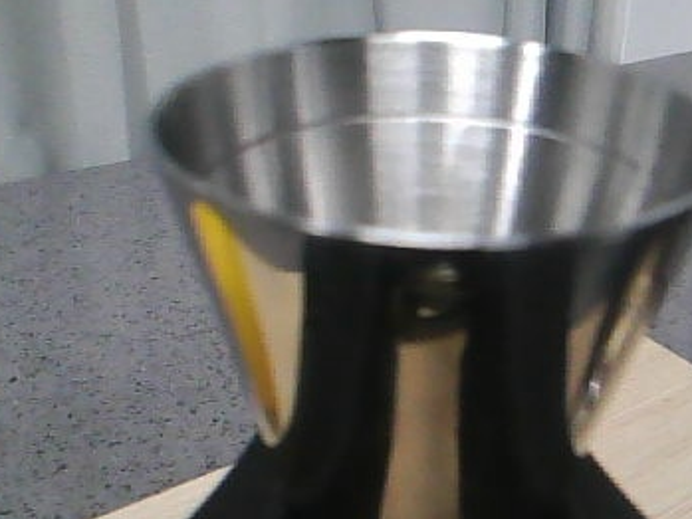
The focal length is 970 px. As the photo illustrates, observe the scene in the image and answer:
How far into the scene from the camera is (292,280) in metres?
0.067

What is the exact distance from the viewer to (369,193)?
0.103 meters

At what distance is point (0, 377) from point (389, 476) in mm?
359

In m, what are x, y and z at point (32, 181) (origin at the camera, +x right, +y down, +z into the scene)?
(-0.183, -0.047, 0.589)

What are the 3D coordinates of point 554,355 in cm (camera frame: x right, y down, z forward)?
(1.4, 0.7, 6.7)

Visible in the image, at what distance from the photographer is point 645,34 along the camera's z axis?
0.826 meters

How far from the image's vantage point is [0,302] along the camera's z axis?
0.460 metres

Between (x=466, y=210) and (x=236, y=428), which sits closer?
(x=466, y=210)

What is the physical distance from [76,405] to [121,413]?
19mm

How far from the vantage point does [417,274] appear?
6.4 cm

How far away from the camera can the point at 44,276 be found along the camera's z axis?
1.587 ft

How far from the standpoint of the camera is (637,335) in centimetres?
7.4

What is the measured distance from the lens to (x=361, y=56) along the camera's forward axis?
10.2 cm

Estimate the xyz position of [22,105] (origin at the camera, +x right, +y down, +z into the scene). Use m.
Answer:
(-0.188, -0.090, 0.584)

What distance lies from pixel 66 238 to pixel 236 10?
0.682 feet

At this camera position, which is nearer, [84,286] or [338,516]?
[338,516]

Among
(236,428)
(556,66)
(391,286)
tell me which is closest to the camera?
(391,286)

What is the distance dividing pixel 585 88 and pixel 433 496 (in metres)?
0.042

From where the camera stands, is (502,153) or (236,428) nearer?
(502,153)

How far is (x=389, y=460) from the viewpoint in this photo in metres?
0.075

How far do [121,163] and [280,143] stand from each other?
0.535 meters

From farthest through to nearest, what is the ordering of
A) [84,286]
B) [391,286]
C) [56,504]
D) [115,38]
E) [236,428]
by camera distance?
[115,38], [84,286], [236,428], [56,504], [391,286]

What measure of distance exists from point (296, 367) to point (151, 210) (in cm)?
49.2
